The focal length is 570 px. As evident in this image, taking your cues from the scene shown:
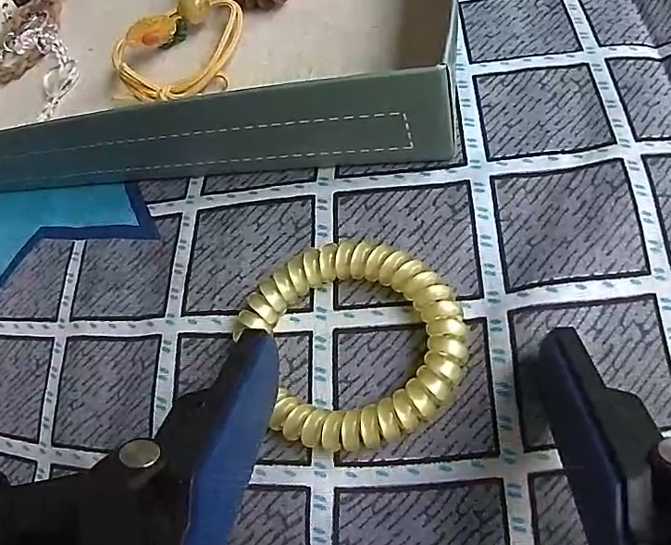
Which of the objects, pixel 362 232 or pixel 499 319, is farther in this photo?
pixel 362 232

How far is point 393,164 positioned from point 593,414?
0.096 metres

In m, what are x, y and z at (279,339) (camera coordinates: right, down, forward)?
(-0.015, 0.017, 0.146)

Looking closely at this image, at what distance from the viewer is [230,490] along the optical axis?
89 mm

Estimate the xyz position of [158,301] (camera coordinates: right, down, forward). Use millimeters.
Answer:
(-51, 9, 160)

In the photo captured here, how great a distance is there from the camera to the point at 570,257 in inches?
5.25

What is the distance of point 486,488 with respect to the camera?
0.380 feet

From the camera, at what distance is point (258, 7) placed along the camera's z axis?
20.5 centimetres

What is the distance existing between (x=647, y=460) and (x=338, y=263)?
0.295ft

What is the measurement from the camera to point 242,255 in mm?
158

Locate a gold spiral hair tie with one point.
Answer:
(359, 344)

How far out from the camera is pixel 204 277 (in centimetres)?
15.9

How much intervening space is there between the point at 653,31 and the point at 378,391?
0.482ft

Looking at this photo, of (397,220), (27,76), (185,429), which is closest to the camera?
(185,429)

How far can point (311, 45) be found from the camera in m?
0.188

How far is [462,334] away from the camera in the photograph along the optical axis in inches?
5.08

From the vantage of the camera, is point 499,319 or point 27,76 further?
point 27,76

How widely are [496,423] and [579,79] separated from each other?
0.351ft
